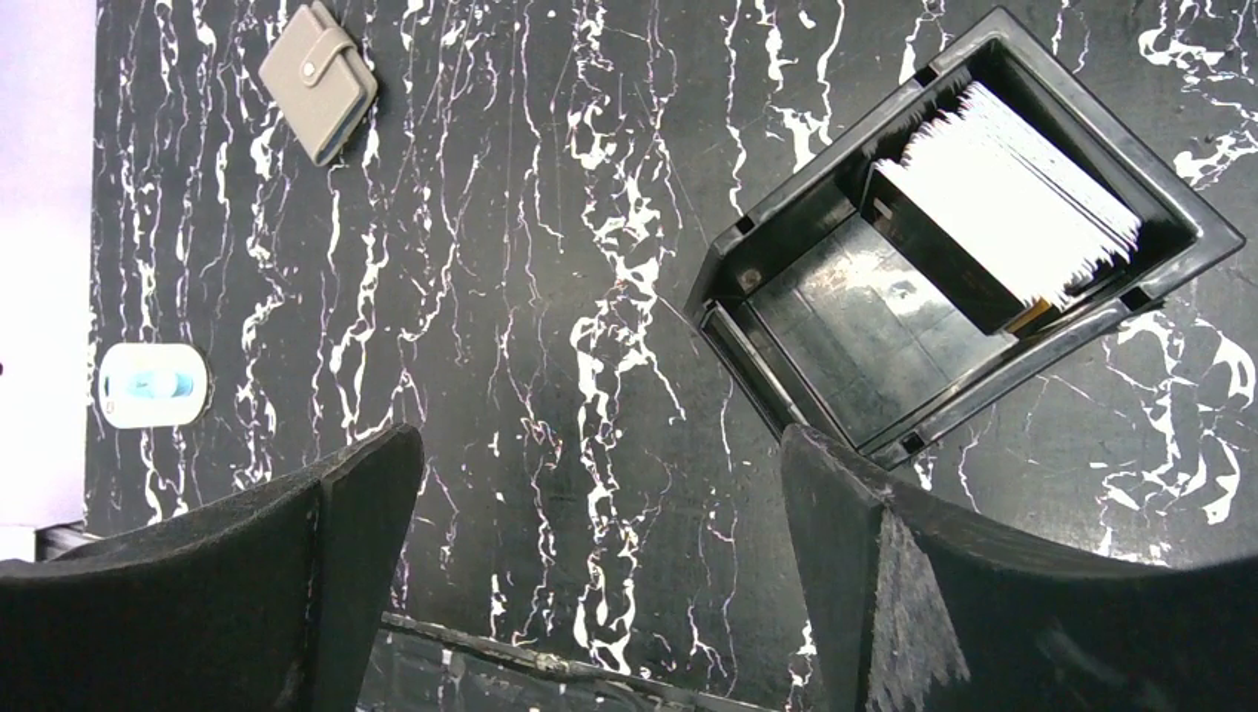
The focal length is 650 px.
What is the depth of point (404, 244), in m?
0.463
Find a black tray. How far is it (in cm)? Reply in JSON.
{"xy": [858, 359], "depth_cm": 33.1}
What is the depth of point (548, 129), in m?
0.414
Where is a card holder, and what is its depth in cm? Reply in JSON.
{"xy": [316, 74], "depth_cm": 48.1}
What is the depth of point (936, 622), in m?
0.076
